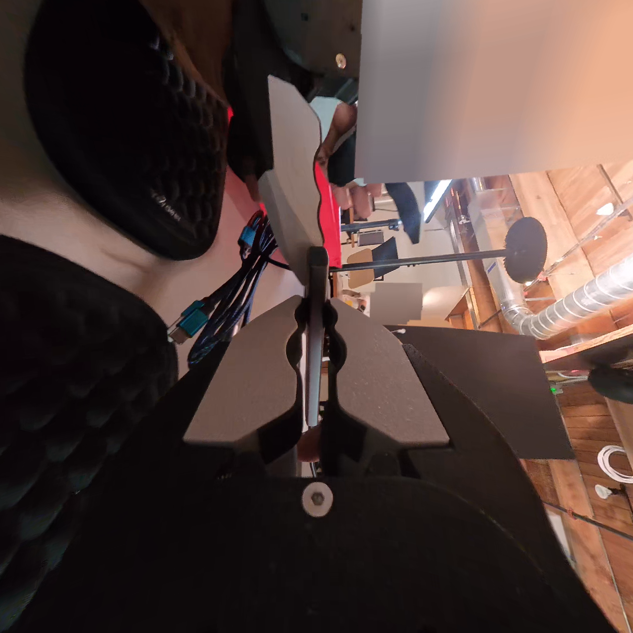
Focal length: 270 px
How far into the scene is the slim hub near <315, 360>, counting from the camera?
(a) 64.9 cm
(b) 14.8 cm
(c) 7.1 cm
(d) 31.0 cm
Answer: (b)
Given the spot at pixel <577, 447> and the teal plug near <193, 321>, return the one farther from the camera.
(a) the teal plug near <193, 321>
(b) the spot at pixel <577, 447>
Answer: (b)
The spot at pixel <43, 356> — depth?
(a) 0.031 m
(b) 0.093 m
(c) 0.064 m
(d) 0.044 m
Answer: (b)
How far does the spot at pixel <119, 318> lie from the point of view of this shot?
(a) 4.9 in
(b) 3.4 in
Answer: (a)
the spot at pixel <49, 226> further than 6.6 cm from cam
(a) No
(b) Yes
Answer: (b)
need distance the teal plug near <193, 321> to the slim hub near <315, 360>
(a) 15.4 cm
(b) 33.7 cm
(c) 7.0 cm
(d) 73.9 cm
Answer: (c)
